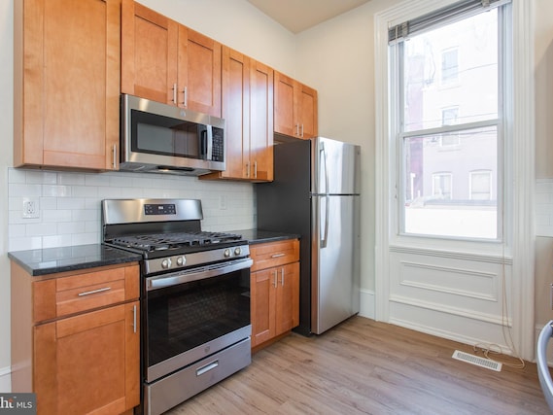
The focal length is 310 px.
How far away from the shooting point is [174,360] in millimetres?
1800

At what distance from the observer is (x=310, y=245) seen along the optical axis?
2.74 m

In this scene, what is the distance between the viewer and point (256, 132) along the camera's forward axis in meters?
2.79

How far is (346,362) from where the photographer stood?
2.33 meters

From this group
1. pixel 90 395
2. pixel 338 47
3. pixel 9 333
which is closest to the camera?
pixel 90 395

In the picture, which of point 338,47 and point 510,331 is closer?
point 510,331

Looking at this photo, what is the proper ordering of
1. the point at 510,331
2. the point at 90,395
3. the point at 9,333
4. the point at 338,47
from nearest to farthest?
the point at 90,395, the point at 9,333, the point at 510,331, the point at 338,47

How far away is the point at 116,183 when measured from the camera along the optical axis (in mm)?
2232

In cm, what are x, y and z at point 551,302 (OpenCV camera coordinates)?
(201, 69, 225)

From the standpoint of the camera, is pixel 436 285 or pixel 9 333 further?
pixel 436 285

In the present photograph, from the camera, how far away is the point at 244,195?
3.15 m

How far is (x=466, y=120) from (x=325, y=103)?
1.43 metres

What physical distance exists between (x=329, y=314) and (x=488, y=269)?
136cm

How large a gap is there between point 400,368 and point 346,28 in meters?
3.28

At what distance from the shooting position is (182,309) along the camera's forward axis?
1844 mm

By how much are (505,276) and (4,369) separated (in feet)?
11.3

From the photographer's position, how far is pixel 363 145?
3212 millimetres

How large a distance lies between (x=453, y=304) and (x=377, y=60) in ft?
7.83

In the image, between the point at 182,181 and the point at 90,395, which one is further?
the point at 182,181

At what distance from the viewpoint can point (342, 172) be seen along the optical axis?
2915 millimetres

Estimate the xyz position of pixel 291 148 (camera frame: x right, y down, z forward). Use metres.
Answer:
(0.13, -0.54, 2.82)

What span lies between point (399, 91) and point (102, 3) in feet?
8.36

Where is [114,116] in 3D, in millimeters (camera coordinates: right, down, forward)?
(-991, -559, 1914)
